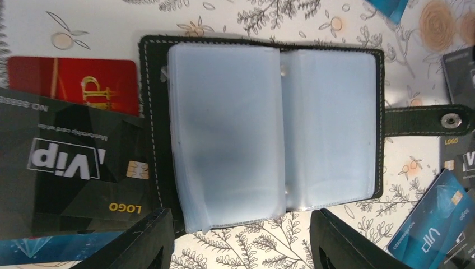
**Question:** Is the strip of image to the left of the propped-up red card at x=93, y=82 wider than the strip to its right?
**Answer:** no

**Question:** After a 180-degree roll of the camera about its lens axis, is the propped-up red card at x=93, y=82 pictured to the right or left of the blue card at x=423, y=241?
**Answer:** right

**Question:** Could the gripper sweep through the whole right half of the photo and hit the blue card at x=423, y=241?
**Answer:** yes

